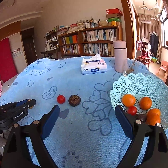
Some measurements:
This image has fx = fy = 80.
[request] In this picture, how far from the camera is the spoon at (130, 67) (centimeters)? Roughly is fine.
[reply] The spoon at (130, 67) sits about 30 cm away.
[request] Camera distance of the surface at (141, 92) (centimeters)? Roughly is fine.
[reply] Close to 23 cm.
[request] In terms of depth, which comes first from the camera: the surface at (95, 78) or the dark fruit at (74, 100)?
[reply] The dark fruit at (74, 100) is closer to the camera.
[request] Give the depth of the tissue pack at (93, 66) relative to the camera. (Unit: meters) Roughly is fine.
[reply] The depth is 0.37 m.
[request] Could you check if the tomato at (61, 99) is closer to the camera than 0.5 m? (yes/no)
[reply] Yes
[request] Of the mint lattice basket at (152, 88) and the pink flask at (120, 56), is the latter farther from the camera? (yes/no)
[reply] Yes
